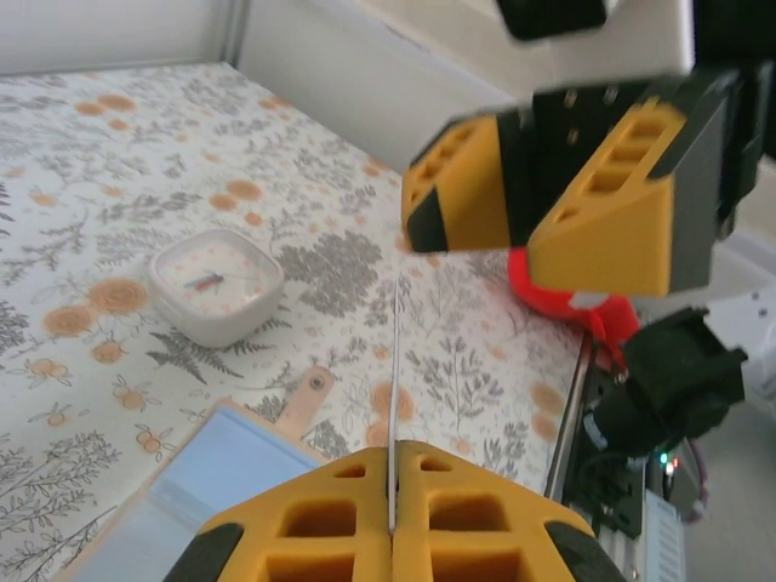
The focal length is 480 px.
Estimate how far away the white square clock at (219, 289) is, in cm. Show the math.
Real span ≈ 9.6 cm
Endpoints: (169, 247), (261, 324)
Apparent span = √((261 - 169)² + (324 - 247)²) = 120 px
Distance = focal length × real span / apparent span = 480 × 9.6 / 120 = 38.4 cm
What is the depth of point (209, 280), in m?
0.38
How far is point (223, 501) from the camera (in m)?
0.29
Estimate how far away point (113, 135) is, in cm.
53.1
